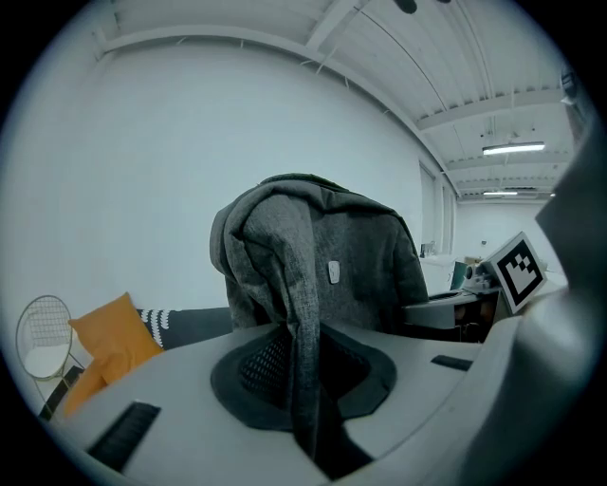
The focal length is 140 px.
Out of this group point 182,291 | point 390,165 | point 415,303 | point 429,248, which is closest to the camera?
point 415,303

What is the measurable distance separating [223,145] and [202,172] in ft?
0.661

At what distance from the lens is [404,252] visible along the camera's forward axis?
6.23 inches

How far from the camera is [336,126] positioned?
1017mm

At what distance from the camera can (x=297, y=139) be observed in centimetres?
87.2

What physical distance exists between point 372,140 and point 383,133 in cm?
34.9

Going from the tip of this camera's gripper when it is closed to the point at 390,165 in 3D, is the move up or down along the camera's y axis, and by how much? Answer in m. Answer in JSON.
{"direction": "up", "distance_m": 0.966}

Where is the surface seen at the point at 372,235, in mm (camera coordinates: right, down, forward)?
(81, -10, 162)

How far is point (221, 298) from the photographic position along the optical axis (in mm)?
733

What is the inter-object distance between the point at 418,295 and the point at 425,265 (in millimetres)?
2169

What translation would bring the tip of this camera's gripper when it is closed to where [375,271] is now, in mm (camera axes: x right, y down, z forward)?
(76, -20, 49)

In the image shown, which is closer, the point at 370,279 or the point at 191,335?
the point at 370,279

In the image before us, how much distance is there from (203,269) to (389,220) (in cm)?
85.6

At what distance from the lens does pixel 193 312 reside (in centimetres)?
64.1

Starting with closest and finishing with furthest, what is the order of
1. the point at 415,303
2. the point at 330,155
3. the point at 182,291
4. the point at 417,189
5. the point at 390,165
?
the point at 415,303 < the point at 182,291 < the point at 330,155 < the point at 390,165 < the point at 417,189

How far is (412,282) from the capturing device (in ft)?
0.502

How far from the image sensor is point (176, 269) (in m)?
0.614

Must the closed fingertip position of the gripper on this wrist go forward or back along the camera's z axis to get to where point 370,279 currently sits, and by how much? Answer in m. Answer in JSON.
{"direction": "forward", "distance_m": 0.049}

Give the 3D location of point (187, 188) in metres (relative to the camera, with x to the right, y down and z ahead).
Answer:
(-0.629, -0.299, 0.611)

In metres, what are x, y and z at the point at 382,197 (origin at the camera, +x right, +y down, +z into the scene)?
(0.806, -0.477, 1.332)

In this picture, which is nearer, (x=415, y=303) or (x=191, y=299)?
(x=415, y=303)

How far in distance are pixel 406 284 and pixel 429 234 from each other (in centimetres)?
348.4

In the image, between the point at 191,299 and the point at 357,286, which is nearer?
the point at 357,286

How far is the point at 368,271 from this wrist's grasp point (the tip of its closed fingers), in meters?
0.086

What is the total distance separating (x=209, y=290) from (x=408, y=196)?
2319 millimetres

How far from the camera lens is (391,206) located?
4.644 ft

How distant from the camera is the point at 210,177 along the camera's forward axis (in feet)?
2.170
